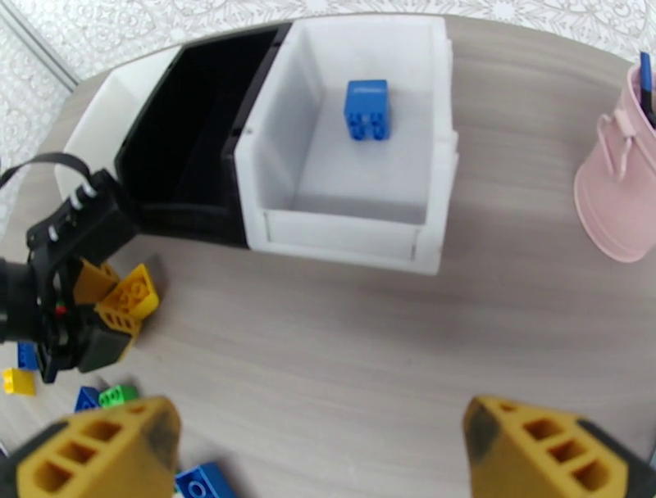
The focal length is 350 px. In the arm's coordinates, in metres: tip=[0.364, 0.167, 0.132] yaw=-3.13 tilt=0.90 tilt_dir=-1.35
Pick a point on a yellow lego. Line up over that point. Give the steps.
Yellow lego: pixel (135, 298)
Going straight down, the gripper lands at: (378, 402)
Error right in the picture ≈ -0.186 m
Error up in the picture ≈ 0.071 m
Picture right, in the arm's axes = (cos(yaw), sin(yaw)) = (cos(-3.13), sin(-3.13)) = (-1.000, -0.012)
Picture up, in the arm's axes = (-sin(yaw), cos(yaw)) = (0.012, -1.000)
Move = error right * picture right + error up * picture up = -0.186 * (-1.000, -0.012) + 0.071 * (0.012, -1.000) = (0.187, -0.069) m
New position = tip + move = (0.364, 0.167) + (0.187, -0.069) = (0.551, 0.098) m
Length of the move = sqrt(0.187^2 + (-0.069)^2) = 0.199 m
Lined up already (within 0.02 m)? 0.199 >= 0.02, so no
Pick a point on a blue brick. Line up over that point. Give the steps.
Blue brick: pixel (367, 97)
Going straight down, the gripper lands at: (378, 402)
Error right in the picture ≈ 0.011 m, ignoring height (the point only appears left of the landing spot because of the viewpoint)
Error up in the picture ≈ 0.207 m
Picture right, in the arm's axes = (cos(yaw), sin(yaw)) = (cos(-3.13), sin(-3.13)) = (-1.000, -0.012)
Picture up, in the arm's axes = (-sin(yaw), cos(yaw)) = (0.012, -1.000)
Move = error right * picture right + error up * picture up = 0.011 * (-1.000, -0.012) + 0.207 * (0.012, -1.000) = (-0.009, -0.207) m
New position = tip + move = (0.364, 0.167) + (-0.009, -0.207) = (0.355, -0.040) m
Length of the move = sqrt((-0.009)^2 + (-0.207)^2) = 0.207 m
Lined up already (within 0.02 m)? 0.207 >= 0.02, so no
